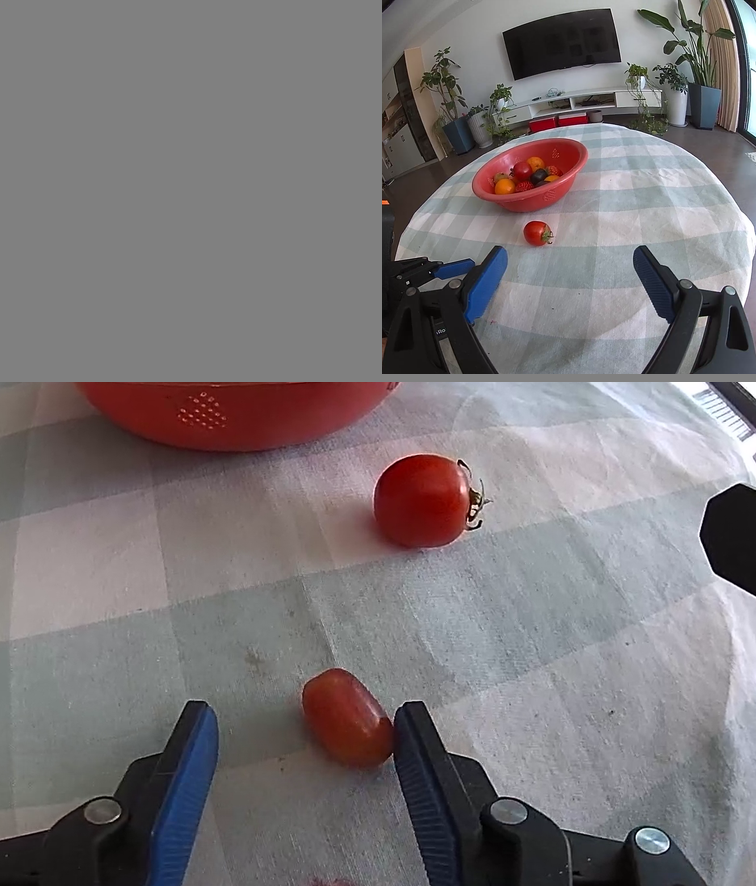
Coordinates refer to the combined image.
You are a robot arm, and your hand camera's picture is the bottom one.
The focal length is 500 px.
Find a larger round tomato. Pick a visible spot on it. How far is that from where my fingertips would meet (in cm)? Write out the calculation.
Where the fingertips would meet: at (303, 721), depth ≈ 13.1 cm
Larger round tomato: at (423, 500), depth ≈ 16.0 cm
Forward = object depth − fingertip depth = 16.0 − 13.1 = 2.9 cm
Right of the fingertips ≈ 3.9 cm
Down from the fingertips ≈ -6.4 cm
Straight-line distance = √(forward² + right² + down²) = √(2.9² + 3.9² + (-6.4)²) = 8.0 cm
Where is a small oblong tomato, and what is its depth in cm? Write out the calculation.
Location: (345, 719)
Edges: (311, 679), (380, 764)
Size in pixels = √((380 − 311)² + (764 − 679)²) = 109 px
Actual size ≈ 2.9 cm
Distance from the camera = focal length × actual size ÷ size in pixels = 500 × 2.9 ÷ 109 = 13.3 cm
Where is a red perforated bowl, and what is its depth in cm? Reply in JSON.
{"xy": [239, 412], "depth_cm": 16.1}
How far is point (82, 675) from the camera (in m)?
0.138
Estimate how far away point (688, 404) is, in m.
0.285
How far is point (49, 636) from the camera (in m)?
0.145
